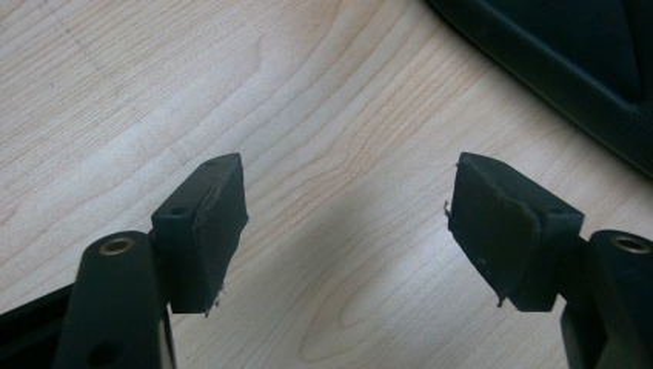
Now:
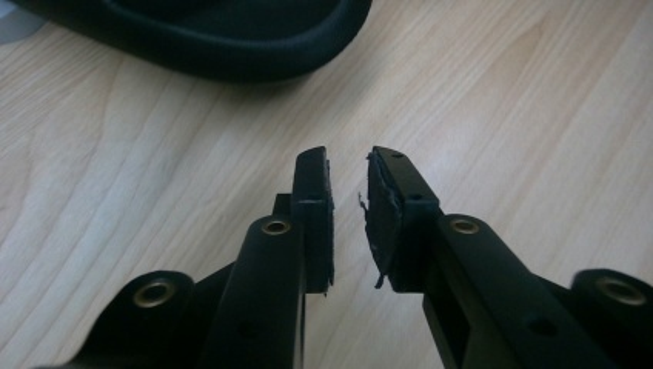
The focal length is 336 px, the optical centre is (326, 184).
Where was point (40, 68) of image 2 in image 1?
out of view
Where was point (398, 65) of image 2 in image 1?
out of view
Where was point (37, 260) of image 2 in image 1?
[336, 64]
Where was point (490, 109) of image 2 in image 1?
out of view
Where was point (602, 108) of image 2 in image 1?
out of view
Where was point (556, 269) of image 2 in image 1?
out of view
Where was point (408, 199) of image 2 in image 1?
on the gripper
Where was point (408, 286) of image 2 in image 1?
on the gripper
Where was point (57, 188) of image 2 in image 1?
[355, 19]
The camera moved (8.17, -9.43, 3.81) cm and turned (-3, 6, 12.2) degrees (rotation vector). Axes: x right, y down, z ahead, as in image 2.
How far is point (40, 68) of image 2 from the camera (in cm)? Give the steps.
In image 1: out of view, so can't triangulate
Estimated depth ≈ 13.3 cm
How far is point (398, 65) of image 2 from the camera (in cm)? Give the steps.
In image 1: out of view, so can't triangulate
Estimated depth ≈ 15.2 cm
